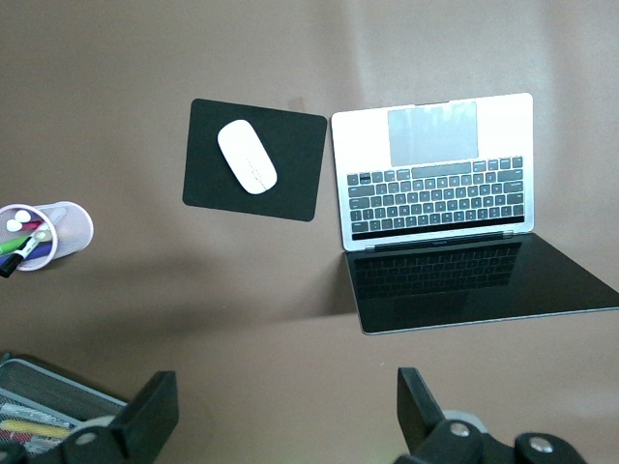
(1) If only the right half of the picture were kept, would the keyboard at 469,193 be cropped out?
Solution: No
(2) Which way should the wrist camera pan, left or right, to bring the keyboard at 469,193 to the middle of the image?
Solution: Right
